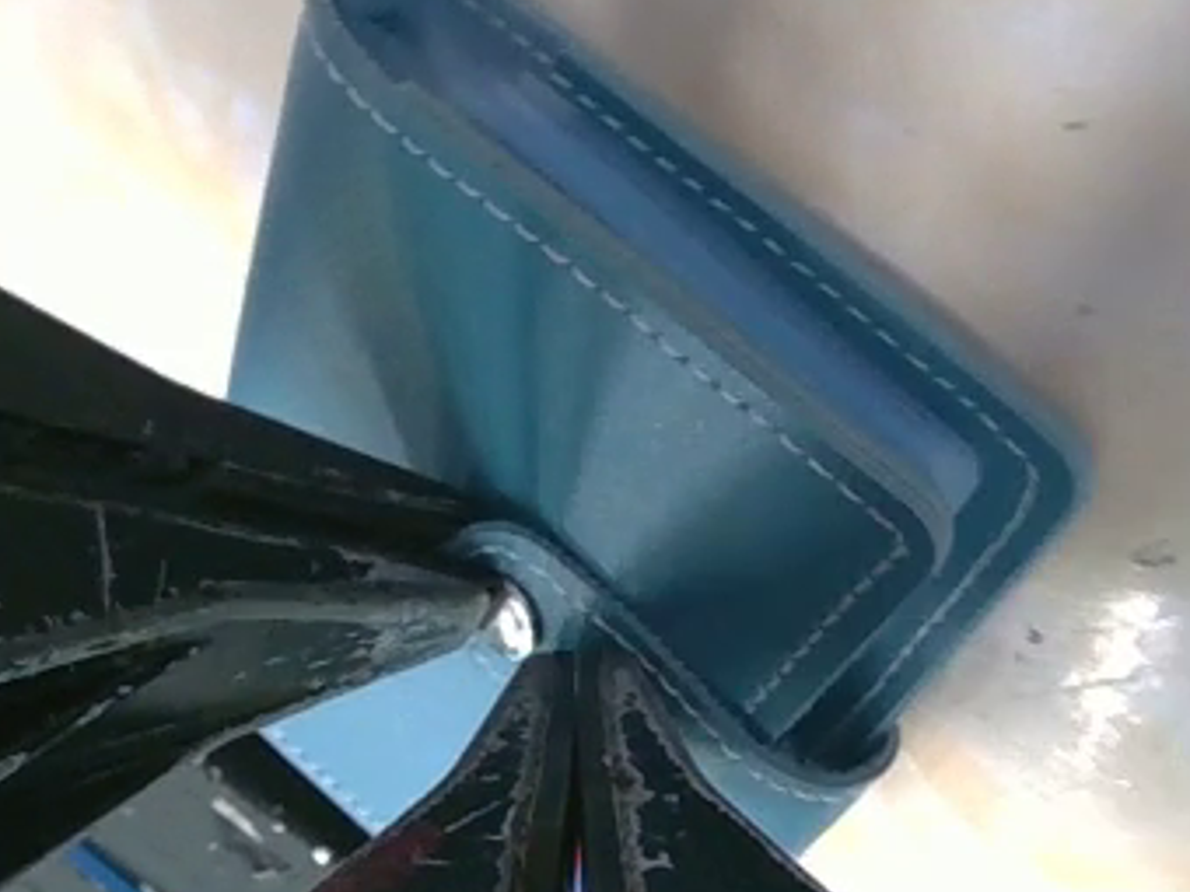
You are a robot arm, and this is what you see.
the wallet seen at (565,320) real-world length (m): 0.08
